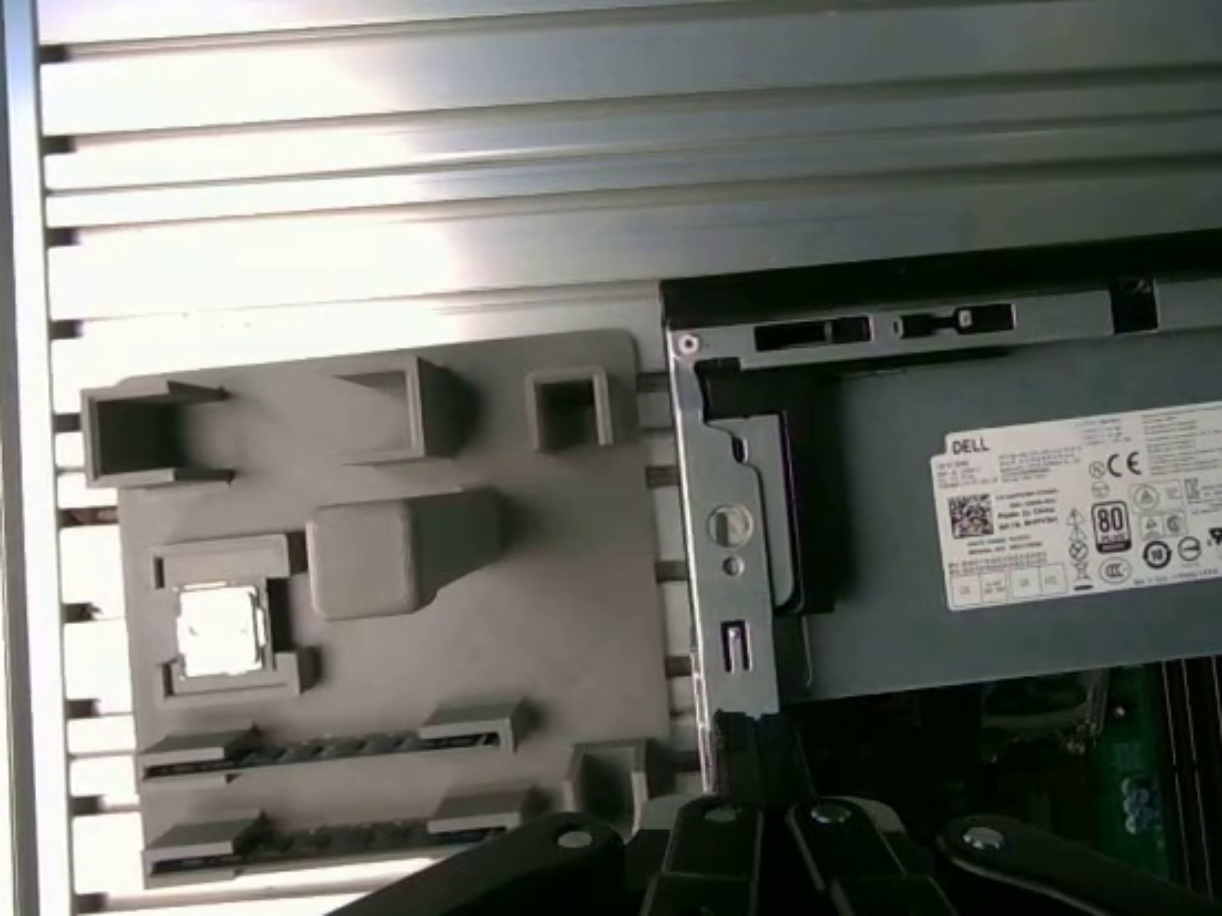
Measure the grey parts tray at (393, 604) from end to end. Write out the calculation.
Physical span ≈ 21.7 cm
Edge pixels: (129, 632), (653, 571)
Apparent span = √((653 − 129)² + (632 − 571)²) = 528 px
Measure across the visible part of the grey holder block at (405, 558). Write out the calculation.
Physical span ≈ 2.8 cm
Edge pixels: (399, 500), (412, 610)
Apparent span = √((412 − 399)² + (610 − 500)²) = 111 px
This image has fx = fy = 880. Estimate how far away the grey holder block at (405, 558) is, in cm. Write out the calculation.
Depth = focal length × physical span / apparent span = 880 × 2.8 / 111 = 22.2 cm
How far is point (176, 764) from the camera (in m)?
0.339
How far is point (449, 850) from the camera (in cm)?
33.5
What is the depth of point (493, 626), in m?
0.360
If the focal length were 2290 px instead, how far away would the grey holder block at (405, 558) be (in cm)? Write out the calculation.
Depth = focal length × physical span / apparent span = 2290 × 2.8 / 111 = 57.8 cm
